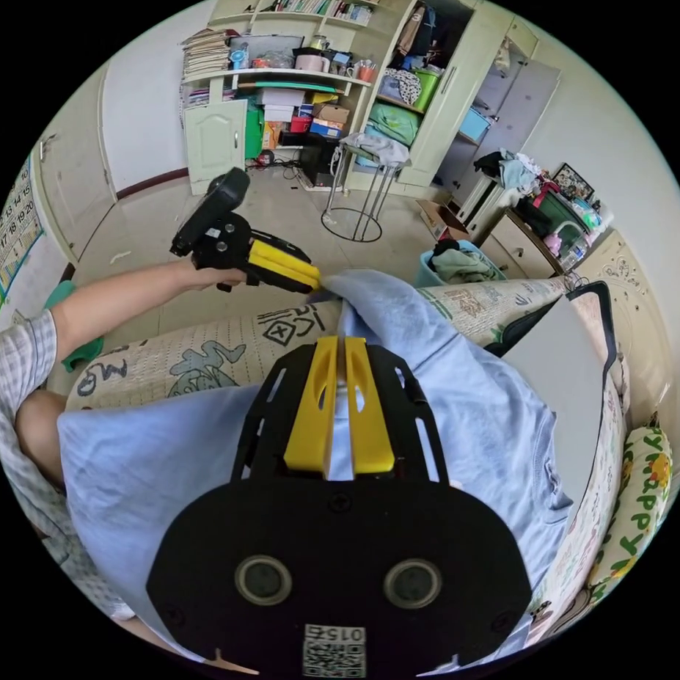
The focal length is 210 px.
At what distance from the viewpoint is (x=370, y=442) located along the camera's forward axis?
0.209 ft

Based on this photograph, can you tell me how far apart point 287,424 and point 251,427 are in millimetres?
14

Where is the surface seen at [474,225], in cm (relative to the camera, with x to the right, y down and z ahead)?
(95.4, -81.5, 115.1)

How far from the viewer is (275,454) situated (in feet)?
0.198

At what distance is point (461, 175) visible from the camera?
1.337 meters

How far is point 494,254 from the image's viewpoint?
1.147m

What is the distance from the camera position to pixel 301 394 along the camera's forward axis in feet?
0.269

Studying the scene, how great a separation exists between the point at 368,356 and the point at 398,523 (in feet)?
0.248

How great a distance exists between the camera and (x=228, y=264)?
0.185 meters

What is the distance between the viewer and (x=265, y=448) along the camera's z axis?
0.062 metres

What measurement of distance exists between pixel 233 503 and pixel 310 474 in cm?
2.6

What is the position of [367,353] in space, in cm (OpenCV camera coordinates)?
(1.4, 0.7, 10.5)

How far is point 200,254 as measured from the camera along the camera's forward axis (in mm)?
171

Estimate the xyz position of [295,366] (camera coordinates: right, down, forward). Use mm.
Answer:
(-21, 12, 96)

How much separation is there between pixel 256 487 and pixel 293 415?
0.031 m

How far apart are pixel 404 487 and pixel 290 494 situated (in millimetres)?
31

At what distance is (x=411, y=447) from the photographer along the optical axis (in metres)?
0.061
